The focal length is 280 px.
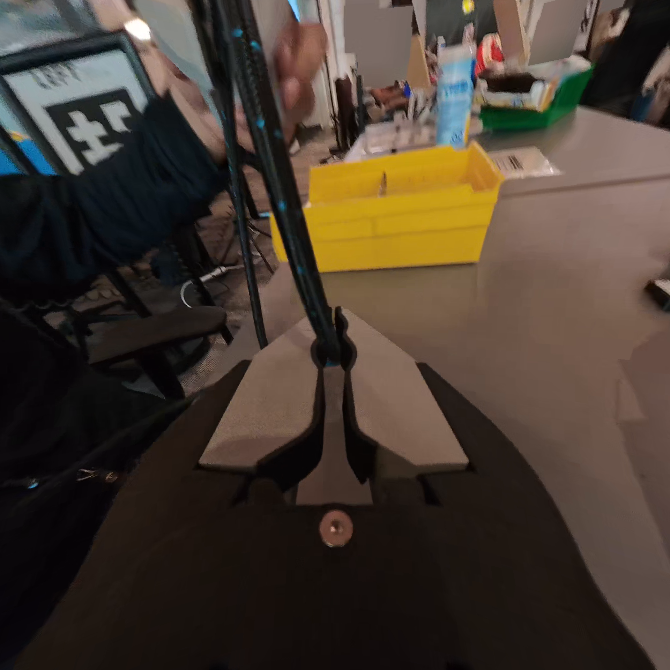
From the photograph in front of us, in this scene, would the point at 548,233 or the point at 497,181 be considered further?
the point at 548,233

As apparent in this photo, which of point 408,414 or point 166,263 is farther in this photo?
point 166,263

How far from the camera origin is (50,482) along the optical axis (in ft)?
0.828

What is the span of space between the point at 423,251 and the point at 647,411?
267 millimetres

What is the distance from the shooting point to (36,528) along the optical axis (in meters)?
0.243

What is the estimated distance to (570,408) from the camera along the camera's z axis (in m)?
0.216

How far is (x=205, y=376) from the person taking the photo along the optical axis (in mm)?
1397

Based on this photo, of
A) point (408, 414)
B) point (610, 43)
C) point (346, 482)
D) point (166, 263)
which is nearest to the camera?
point (408, 414)

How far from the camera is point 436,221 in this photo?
34.7cm

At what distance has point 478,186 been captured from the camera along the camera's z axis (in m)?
0.390

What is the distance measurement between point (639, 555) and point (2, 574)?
1.453ft

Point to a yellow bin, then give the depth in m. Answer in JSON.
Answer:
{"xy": [384, 232], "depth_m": 0.367}

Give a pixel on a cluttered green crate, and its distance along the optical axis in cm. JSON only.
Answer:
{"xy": [536, 109], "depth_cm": 73.7}

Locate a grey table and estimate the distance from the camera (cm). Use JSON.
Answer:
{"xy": [565, 253], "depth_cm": 36.1}

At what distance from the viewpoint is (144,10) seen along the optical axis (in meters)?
0.121

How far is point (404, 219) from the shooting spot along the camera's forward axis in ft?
1.147

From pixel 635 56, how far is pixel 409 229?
2.067 meters

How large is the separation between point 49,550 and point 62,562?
1.8cm

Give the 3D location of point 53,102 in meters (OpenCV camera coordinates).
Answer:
(-0.504, -0.417, 0.503)

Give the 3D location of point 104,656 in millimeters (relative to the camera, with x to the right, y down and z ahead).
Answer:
(-30, 42, 37)
